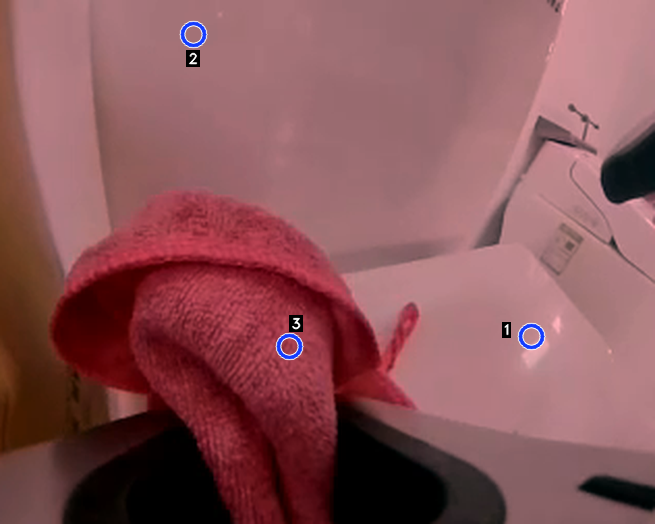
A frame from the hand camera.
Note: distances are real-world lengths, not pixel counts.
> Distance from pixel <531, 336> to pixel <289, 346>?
209 millimetres.
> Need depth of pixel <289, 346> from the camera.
81 millimetres.
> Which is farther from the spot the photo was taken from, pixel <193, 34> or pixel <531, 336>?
Pixel <531, 336>.
